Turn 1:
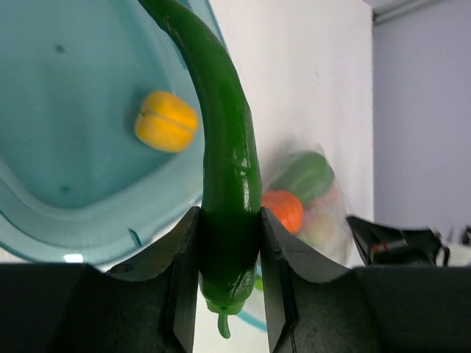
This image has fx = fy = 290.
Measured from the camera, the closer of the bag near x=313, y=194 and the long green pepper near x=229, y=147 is the long green pepper.
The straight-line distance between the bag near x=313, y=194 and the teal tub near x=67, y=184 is 328 millimetres.
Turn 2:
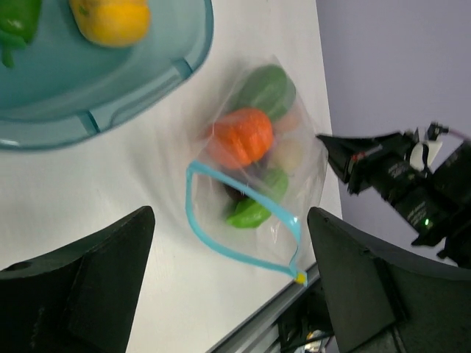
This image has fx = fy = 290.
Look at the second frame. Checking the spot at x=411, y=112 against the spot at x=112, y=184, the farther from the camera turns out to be the spot at x=411, y=112.
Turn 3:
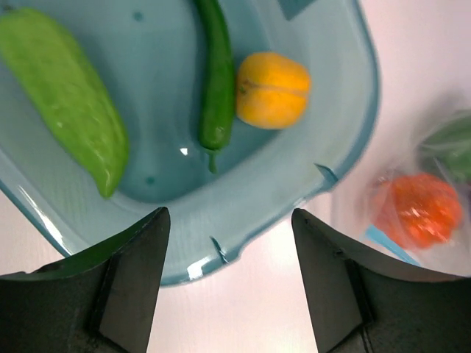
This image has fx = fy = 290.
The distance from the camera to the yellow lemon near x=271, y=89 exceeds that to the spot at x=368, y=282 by 150 millimetres.
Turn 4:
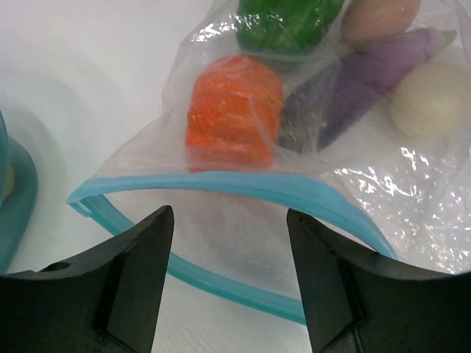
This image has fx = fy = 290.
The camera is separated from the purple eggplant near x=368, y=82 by 207 millimetres.
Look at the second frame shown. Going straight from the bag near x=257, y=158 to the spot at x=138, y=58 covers 169 millimetres.
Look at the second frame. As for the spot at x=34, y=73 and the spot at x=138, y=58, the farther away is the spot at x=138, y=58.
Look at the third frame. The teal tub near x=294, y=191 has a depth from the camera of 212 millimetres.
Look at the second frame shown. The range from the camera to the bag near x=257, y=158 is 341 millimetres.
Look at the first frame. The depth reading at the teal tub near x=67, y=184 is 279 millimetres.
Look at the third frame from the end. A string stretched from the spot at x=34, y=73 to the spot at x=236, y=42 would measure 285 millimetres.
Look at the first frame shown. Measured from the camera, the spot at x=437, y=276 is 33 millimetres away.
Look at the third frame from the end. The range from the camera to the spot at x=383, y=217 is 720 millimetres.
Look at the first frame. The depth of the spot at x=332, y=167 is 573 millimetres.
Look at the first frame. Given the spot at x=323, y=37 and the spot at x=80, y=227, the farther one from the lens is the spot at x=323, y=37.
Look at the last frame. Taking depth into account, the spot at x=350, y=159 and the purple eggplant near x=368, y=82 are 57 millimetres apart.
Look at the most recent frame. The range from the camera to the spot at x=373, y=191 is 205 millimetres.
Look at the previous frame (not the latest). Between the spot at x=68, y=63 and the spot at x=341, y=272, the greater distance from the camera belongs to the spot at x=68, y=63.
